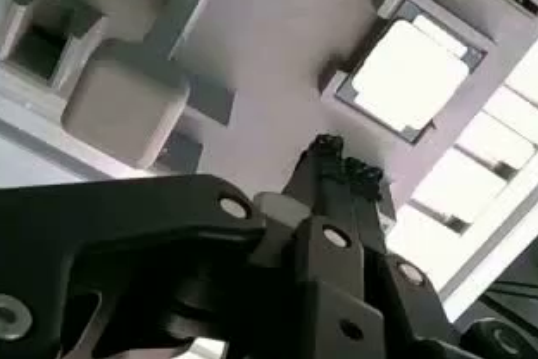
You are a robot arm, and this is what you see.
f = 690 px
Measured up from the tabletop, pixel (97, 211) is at 246 mm.
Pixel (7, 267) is 265 mm above the tabletop.
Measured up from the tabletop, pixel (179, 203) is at 235 mm.
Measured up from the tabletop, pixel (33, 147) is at 0 mm.
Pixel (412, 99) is 22 mm above the tabletop.
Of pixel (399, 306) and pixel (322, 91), pixel (322, 91) is lower.
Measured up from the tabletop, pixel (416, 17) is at 19 mm.
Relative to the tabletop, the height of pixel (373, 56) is 22 mm.
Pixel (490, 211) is 0 mm above the tabletop.
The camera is 330 mm above the tabletop.
